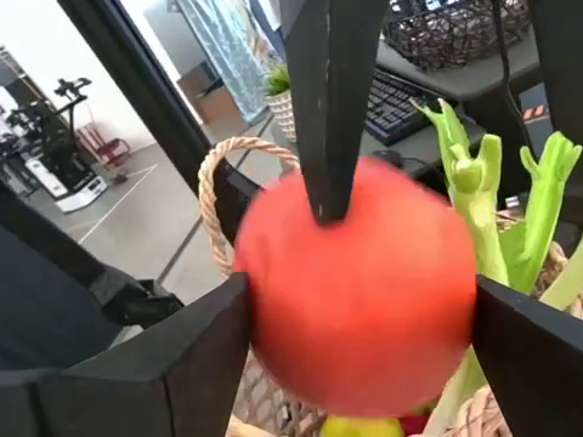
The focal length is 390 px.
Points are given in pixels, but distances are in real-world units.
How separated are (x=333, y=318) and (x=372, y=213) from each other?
0.024m

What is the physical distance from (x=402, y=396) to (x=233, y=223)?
1.146 feet

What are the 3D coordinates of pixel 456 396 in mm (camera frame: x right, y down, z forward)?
(74, 80, 170)

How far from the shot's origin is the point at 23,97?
4401mm

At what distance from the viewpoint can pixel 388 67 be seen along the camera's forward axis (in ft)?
2.613

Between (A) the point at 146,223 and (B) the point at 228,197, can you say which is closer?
(B) the point at 228,197

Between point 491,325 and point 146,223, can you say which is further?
point 146,223

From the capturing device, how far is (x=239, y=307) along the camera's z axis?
91 millimetres

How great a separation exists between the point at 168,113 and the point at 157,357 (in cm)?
35.1

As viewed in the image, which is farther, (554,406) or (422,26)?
(422,26)

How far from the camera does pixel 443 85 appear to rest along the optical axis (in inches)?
26.01

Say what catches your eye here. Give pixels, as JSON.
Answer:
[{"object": "leek", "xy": [482, 216]}]

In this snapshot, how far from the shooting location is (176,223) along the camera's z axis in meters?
3.458

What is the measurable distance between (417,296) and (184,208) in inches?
146.81

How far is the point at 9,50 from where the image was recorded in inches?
169.42

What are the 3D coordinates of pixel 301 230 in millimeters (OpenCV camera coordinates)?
(3, 3, 89)

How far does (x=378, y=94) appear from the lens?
0.902 metres

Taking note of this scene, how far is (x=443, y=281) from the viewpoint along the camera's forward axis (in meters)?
0.080
